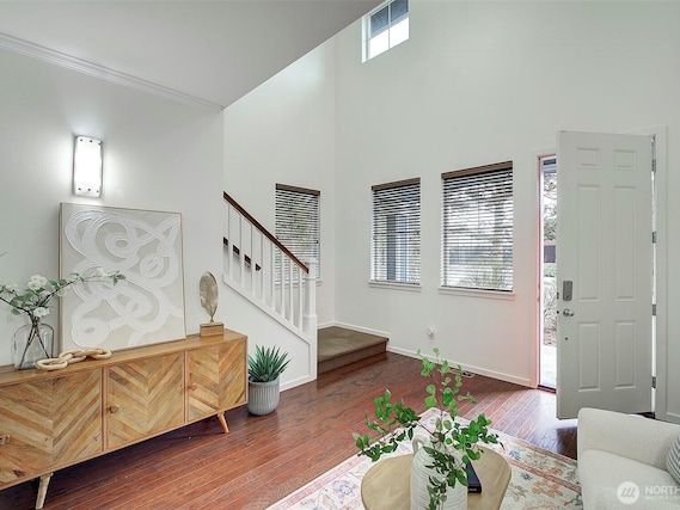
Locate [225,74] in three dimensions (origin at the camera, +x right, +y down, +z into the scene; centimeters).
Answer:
(-82, -130, 244)

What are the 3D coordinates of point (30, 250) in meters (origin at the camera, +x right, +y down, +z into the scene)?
(-1.92, -0.03, 2.13)

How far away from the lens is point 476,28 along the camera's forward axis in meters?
3.79

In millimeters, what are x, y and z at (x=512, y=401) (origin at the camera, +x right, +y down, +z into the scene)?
(1600, 1364, 3114)

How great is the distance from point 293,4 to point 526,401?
141 inches

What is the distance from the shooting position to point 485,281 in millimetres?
3787

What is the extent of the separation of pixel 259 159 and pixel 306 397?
299cm

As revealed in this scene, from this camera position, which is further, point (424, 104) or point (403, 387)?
point (424, 104)

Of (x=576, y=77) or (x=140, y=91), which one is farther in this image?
(x=576, y=77)

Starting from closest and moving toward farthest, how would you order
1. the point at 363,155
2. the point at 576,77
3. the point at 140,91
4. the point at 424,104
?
the point at 140,91 → the point at 576,77 → the point at 424,104 → the point at 363,155

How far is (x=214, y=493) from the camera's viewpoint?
1.96 m

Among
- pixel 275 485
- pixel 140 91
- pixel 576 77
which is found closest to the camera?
pixel 275 485

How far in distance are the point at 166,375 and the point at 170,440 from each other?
601 millimetres

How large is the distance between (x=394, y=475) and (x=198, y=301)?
2.05 m

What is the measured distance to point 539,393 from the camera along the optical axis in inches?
129

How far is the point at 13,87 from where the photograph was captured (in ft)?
6.84

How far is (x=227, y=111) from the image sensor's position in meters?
4.21

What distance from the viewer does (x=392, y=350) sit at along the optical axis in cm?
462

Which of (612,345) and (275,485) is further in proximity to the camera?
(612,345)

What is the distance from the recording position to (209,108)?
2.93 meters

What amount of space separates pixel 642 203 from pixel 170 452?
405 cm

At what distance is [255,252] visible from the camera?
4186 millimetres

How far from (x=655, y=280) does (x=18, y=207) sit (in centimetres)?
462
